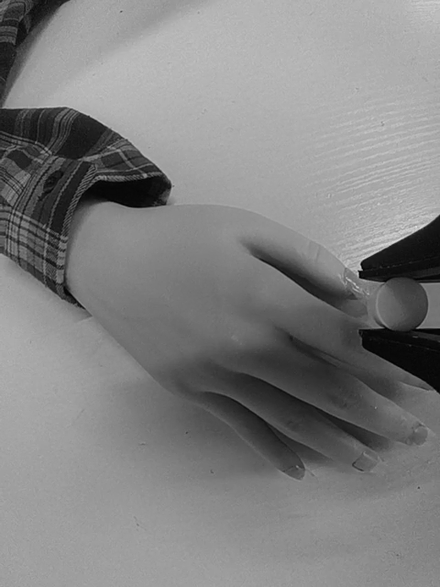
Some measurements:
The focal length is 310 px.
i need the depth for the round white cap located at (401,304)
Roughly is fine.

68 mm

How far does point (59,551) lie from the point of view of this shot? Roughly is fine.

176 mm

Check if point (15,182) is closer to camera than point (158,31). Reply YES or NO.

YES

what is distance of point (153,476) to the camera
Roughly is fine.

155 mm

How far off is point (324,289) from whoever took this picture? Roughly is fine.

126 mm

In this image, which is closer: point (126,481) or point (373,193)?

point (373,193)

